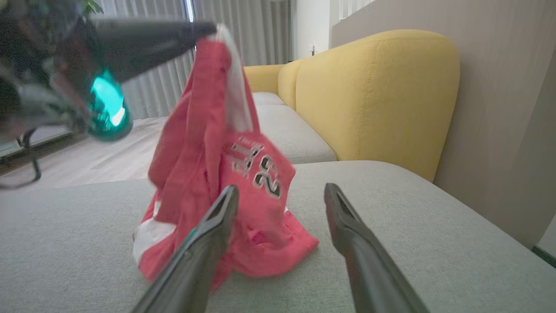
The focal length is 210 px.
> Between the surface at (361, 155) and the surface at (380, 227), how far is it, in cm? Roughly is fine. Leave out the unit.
41
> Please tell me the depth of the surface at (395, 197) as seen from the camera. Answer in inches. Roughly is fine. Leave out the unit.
14
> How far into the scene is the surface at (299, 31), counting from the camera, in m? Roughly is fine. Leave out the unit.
2.66
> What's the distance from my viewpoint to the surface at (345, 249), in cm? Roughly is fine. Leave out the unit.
8
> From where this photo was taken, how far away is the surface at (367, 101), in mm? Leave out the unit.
596
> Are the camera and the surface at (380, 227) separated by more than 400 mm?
No
